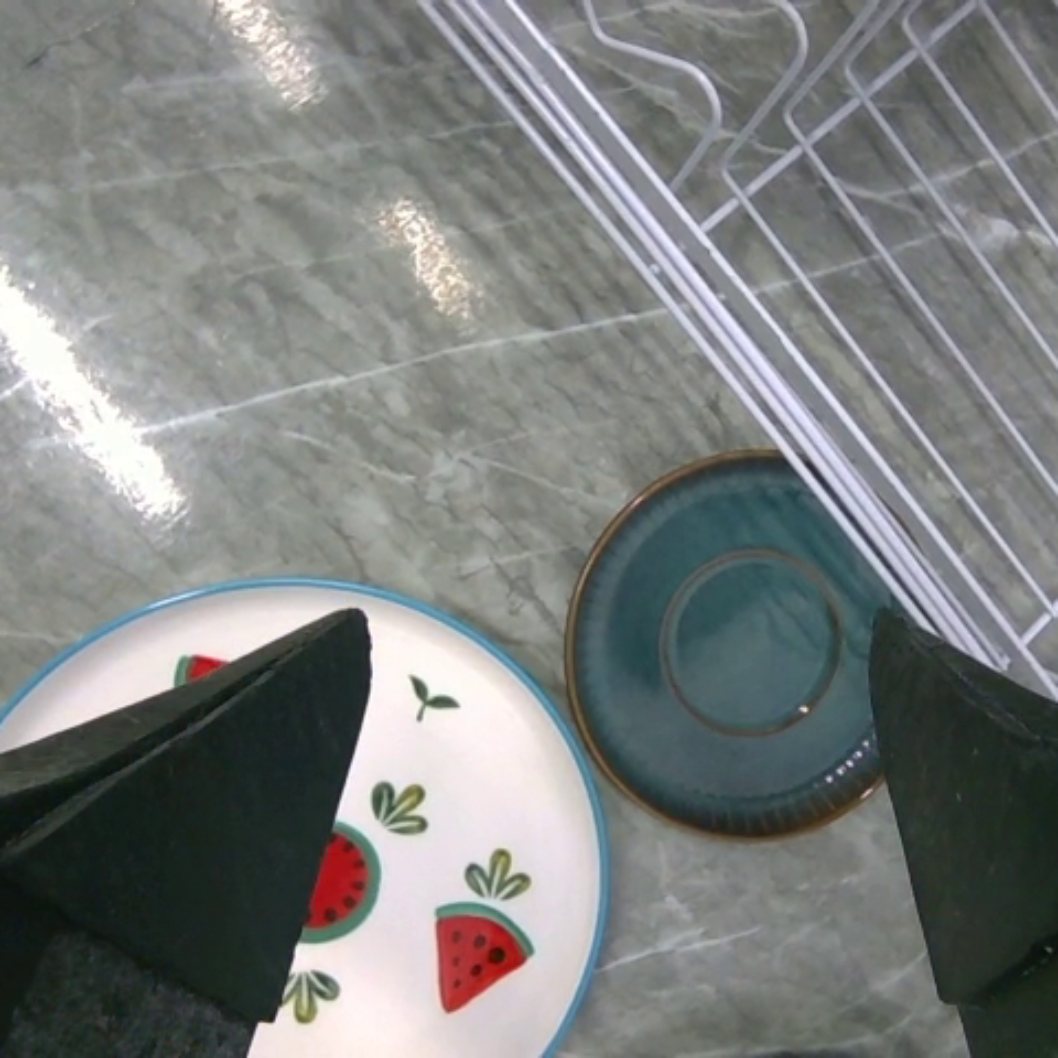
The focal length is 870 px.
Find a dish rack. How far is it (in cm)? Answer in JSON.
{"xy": [997, 252], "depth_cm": 33.9}
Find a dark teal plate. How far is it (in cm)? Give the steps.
Location: (724, 607)
Endpoints: (719, 833), (733, 454)
Span in pixels = sqrt((733 - 719)^2 + (833 - 454)^2) = 379 px
Physical span ≈ 13.7 cm
Depth = focal length * physical span / span in pixels = 870 * 13.7 / 379 = 31.4 cm
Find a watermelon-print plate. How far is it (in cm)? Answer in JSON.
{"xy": [459, 902], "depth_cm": 29.8}
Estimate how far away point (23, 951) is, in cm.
6.8
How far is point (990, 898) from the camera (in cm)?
9.4
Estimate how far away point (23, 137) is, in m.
0.27
